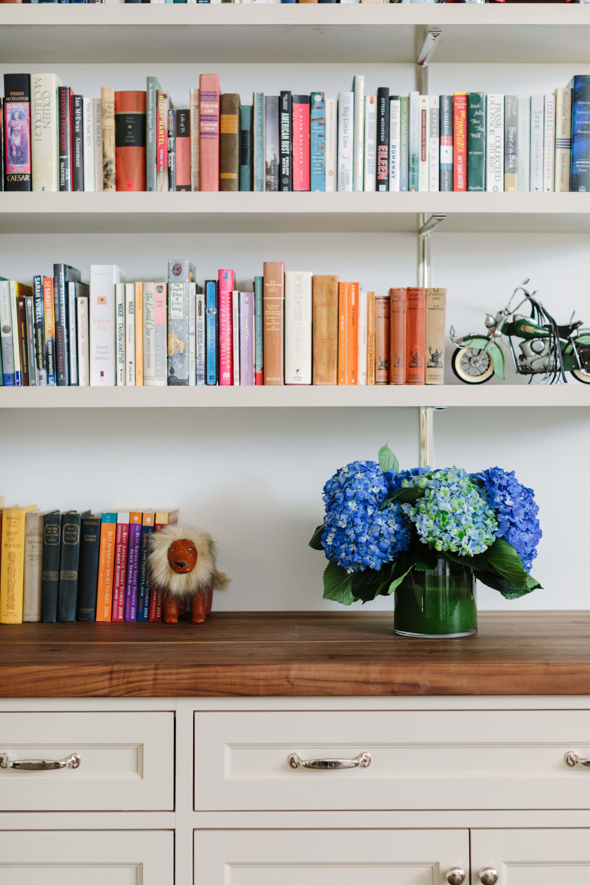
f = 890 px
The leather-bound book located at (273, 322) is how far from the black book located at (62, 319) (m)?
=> 0.42
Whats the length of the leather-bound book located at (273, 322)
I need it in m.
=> 0.24
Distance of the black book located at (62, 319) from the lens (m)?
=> 1.78
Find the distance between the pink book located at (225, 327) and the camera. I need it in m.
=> 1.79
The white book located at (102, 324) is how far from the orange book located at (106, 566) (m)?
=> 0.50
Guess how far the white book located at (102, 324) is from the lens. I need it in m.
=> 1.79
